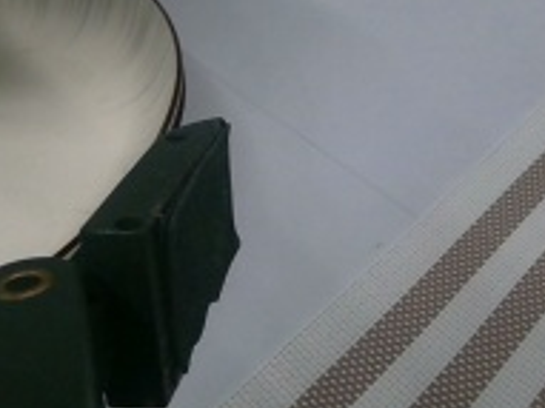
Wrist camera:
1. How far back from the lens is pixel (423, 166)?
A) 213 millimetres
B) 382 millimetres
A) 213 millimetres
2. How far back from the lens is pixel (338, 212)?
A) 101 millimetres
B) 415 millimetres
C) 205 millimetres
C) 205 millimetres
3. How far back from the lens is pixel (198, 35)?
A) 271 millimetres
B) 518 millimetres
A) 271 millimetres
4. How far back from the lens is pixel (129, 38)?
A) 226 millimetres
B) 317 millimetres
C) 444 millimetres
A) 226 millimetres
